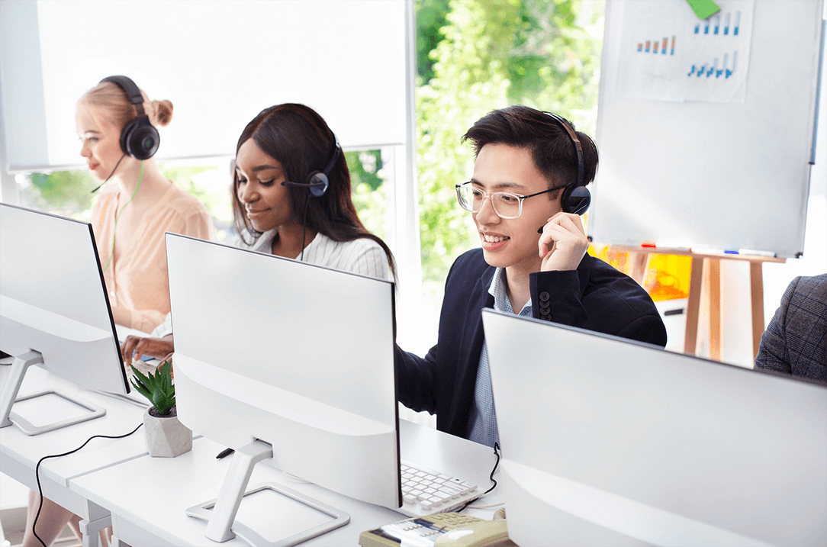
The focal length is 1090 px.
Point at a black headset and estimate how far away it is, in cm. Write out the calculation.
Location: (578, 191)
Endpoints: (564, 120), (579, 213)
Size in pixels = √((579 - 564)² + (213 - 120)²) = 94 px
True size ≈ 19.2 cm
Distance = focal length · true size / size in pixels = 1090 · 19.2 / 94 = 222.6 cm
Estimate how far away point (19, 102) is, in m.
2.905
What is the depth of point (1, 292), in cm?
229.9
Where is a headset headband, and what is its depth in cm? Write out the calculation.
Location: (576, 146)
Endpoints: (555, 114), (582, 185)
Size in pixels = √((582 - 555)² + (185 - 114)²) = 76 px
True size ≈ 15.1 cm
Distance = focal length · true size / size in pixels = 1090 · 15.1 / 76 = 216.6 cm
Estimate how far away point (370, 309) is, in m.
1.610
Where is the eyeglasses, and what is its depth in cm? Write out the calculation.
Location: (497, 198)
Endpoints: (456, 197), (561, 187)
Size in pixels = √((561 - 456)² + (197 - 187)²) = 105 px
True size ≈ 21.2 cm
Distance = focal length · true size / size in pixels = 1090 · 21.2 / 105 = 220.1 cm
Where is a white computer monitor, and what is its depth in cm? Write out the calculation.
Location: (285, 370)
Endpoints: (184, 236), (390, 506)
Size in pixels = √((390 - 184)² + (506 - 236)²) = 340 px
True size ≈ 53.9 cm
Distance = focal length · true size / size in pixels = 1090 · 53.9 / 340 = 172.8 cm
